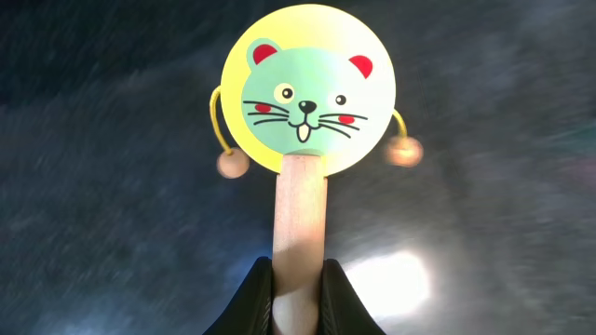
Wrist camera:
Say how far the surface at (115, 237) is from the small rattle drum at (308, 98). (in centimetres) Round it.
That's roughly 20 centimetres.
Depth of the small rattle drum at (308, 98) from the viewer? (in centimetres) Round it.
I'd estimate 9 centimetres.
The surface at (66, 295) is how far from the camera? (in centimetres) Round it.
22 centimetres, roughly.
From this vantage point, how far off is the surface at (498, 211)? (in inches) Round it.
Estimated at 9 inches.
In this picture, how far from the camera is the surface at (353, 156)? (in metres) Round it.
About 0.09 metres from the camera.
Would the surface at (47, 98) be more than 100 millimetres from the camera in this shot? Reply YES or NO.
YES.
